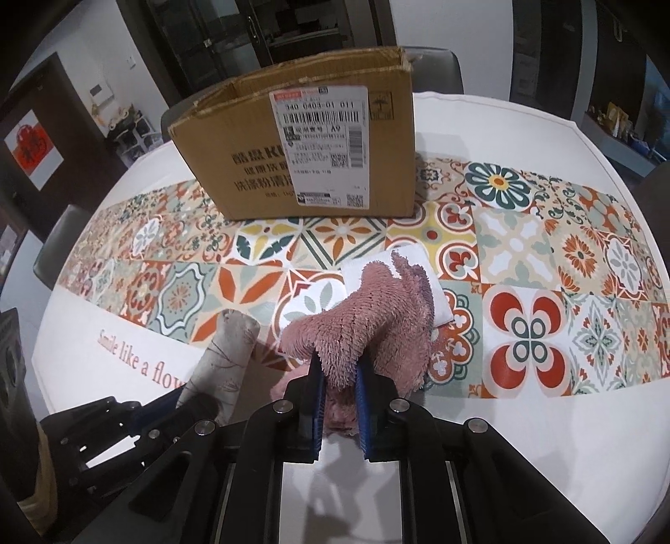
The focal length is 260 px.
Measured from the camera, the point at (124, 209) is 46.7 centimetres away.
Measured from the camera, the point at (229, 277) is 26.3 centimetres away.
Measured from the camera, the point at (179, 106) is 56.6 centimetres away.
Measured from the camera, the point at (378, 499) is 13.8 centimetres away.
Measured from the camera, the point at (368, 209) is 24.7 centimetres away.
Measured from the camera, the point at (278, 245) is 27.0 centimetres away.
